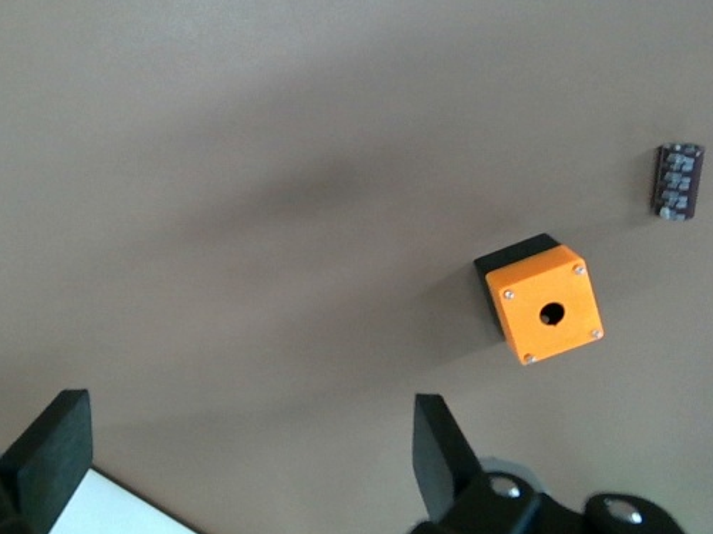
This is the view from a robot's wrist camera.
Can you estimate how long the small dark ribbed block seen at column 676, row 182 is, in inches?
2.5 inches
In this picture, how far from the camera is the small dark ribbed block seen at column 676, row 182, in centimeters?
46.2 centimeters
